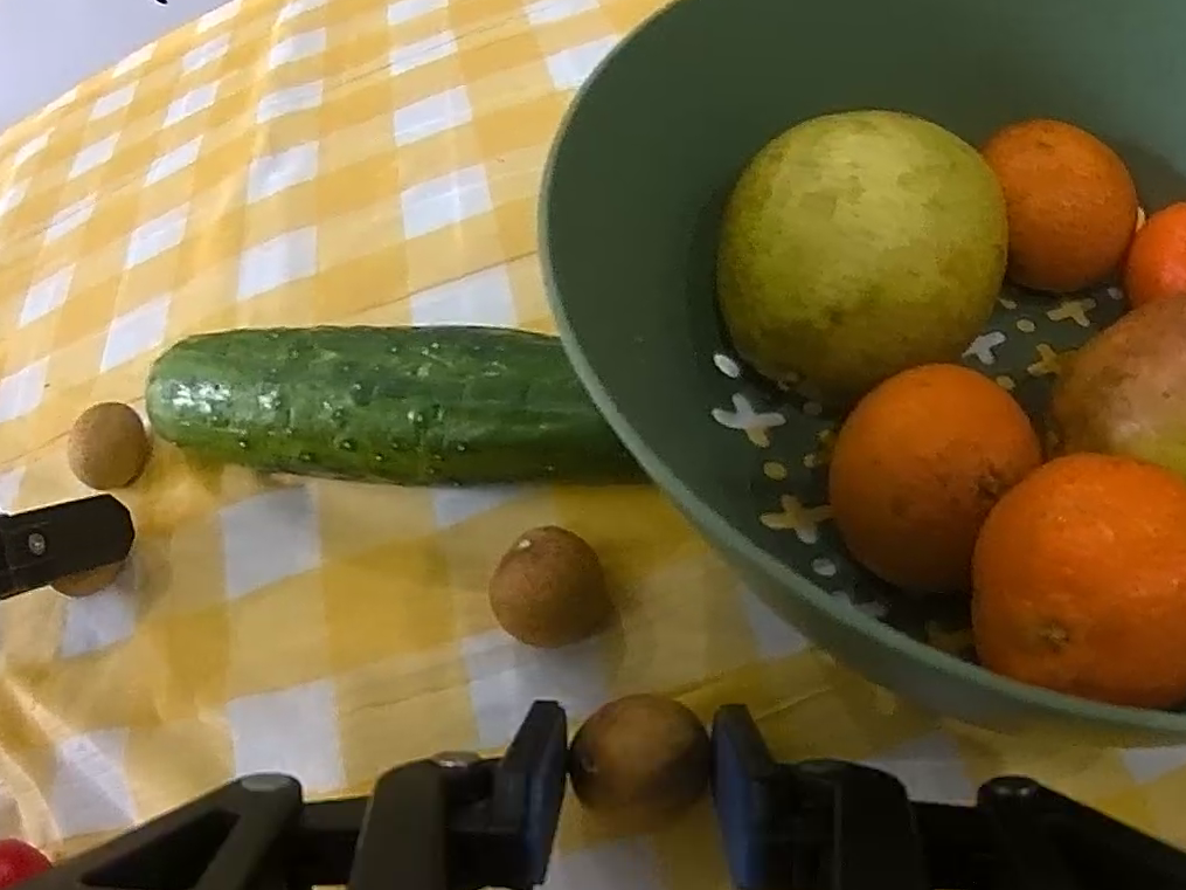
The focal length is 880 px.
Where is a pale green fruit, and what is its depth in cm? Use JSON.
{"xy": [859, 245], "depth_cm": 15.7}
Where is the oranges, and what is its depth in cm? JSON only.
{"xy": [1100, 577], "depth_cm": 11.5}
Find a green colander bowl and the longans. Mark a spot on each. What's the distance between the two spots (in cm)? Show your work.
Green colander bowl: at (1179, 22), depth: about 16.3 cm
Longans: at (546, 586), depth: about 17.4 cm
Offset in the image plane: about 20.5 cm
Depth offset = 17.4 - 16.3 = 1.1 cm
Distance = sqrt(offset in the image plane^2 + depth offset^2) = sqrt(20.5^2 + 1.1^2) = 20.5 cm
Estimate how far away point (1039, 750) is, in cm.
15.7
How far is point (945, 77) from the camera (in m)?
0.195
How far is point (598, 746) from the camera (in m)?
0.128
